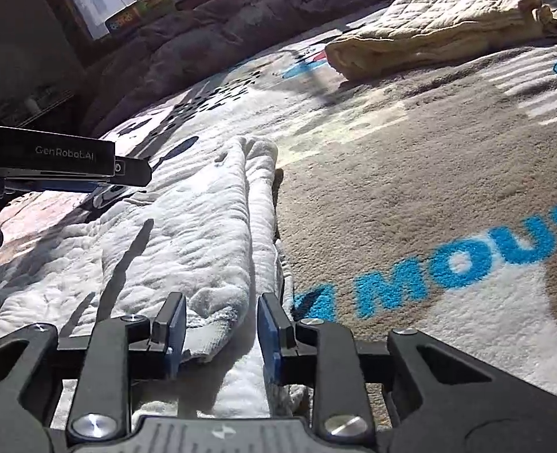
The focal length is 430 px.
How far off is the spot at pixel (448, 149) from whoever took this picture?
257 millimeters
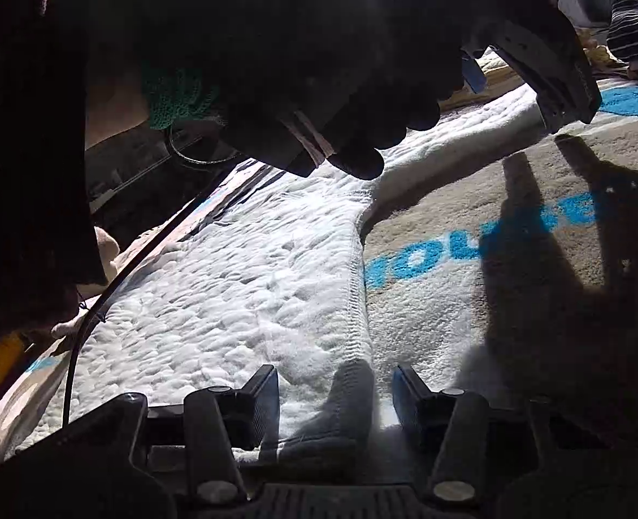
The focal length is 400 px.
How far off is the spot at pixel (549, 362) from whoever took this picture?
105 millimeters
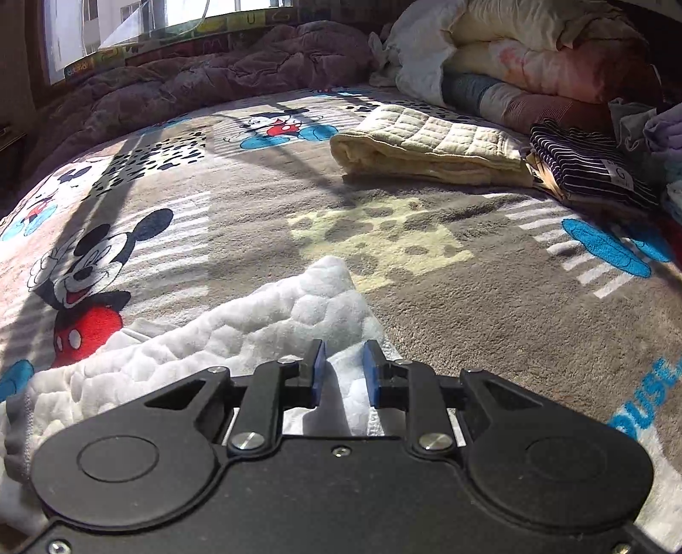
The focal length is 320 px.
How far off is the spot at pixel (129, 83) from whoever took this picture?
905 millimeters
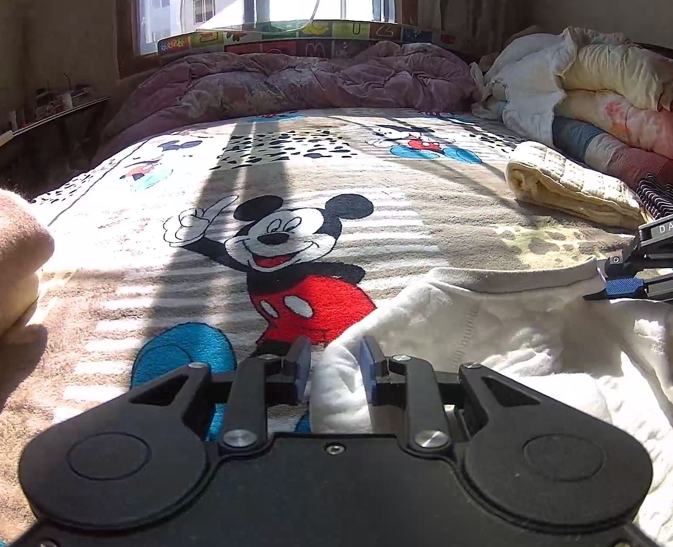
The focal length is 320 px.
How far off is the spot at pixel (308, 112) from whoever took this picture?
984 millimeters
